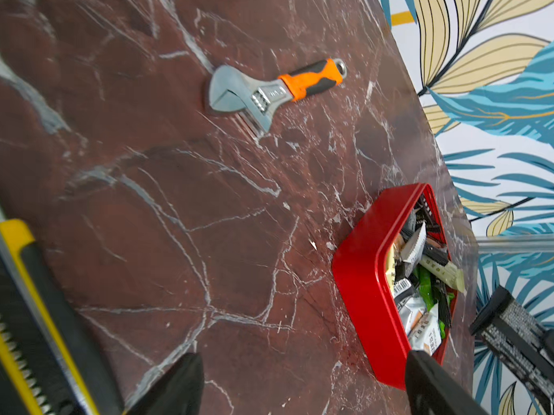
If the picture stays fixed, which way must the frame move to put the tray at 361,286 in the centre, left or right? Right.
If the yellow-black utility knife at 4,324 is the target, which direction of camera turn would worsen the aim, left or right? Right.
